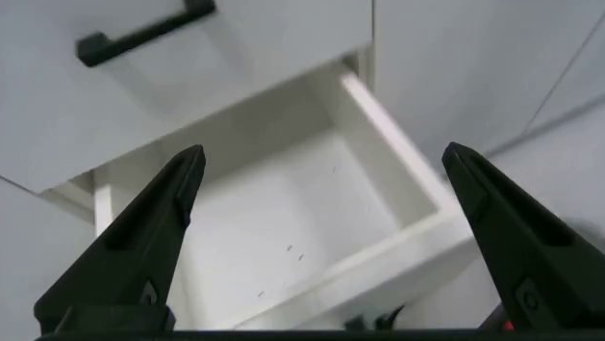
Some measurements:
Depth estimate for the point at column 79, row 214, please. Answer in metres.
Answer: 0.360
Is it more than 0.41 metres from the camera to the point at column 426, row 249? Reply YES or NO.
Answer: NO.
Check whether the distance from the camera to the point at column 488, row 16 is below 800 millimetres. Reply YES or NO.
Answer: YES.
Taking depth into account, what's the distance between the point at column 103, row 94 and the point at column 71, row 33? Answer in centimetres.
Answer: 5.4
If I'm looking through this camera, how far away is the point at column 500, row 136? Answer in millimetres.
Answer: 617
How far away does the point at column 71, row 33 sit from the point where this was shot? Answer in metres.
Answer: 0.231
